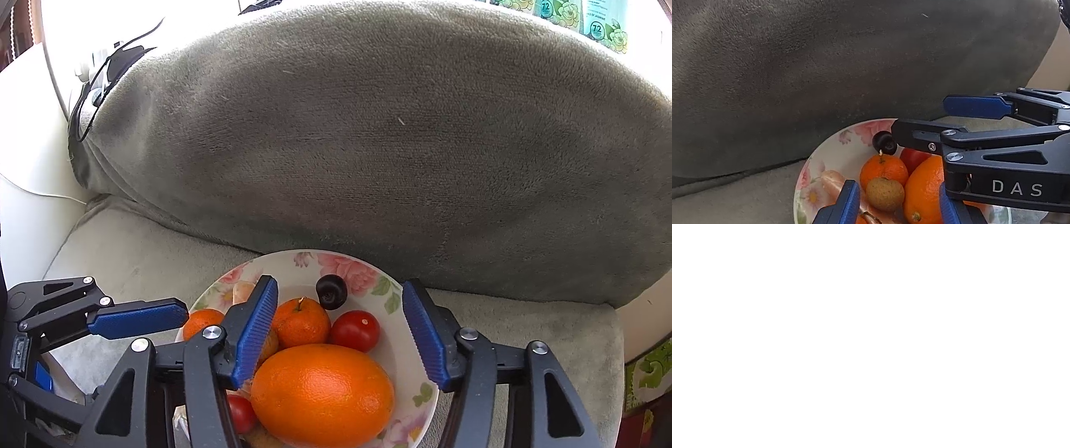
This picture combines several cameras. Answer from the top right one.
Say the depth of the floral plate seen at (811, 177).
17.9 cm.
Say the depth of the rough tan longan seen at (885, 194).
16.1 cm.
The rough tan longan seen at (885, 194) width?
2.8 cm.
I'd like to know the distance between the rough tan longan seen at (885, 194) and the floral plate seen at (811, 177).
6.4 cm.
